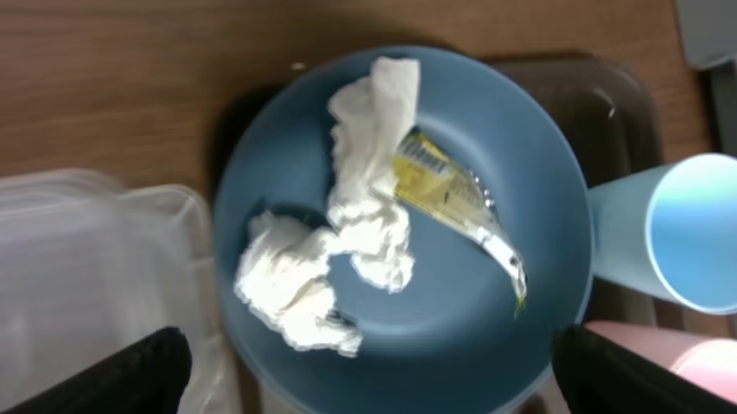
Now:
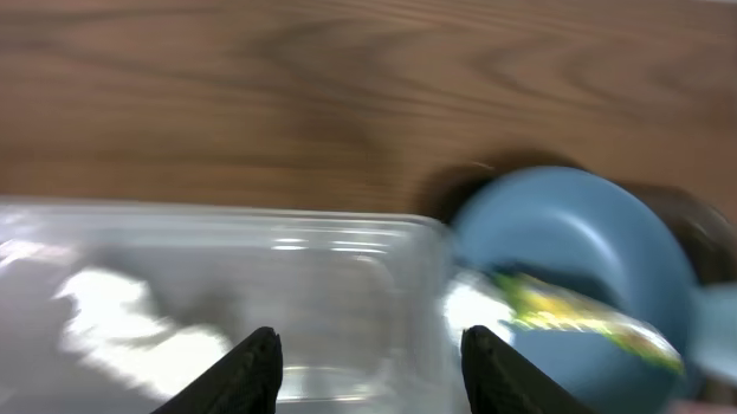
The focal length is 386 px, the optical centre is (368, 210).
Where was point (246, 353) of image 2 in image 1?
on the gripper
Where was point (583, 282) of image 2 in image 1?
hidden
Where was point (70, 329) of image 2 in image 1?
out of view
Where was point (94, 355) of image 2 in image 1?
out of view
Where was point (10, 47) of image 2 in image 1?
out of view
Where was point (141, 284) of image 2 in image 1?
out of view
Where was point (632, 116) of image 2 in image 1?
out of view
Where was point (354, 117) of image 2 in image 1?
[94, 28]
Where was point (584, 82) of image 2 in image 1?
out of view
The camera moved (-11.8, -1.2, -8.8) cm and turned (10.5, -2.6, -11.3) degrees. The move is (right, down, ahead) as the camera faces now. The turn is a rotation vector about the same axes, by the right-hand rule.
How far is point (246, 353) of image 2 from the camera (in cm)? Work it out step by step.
Match in image 1: it moves with the camera, so can't triangulate
Estimated depth ≈ 8.0 cm
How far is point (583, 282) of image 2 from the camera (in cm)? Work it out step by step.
Match in image 1: hidden, so can't triangulate
Estimated depth ≈ 32.9 cm
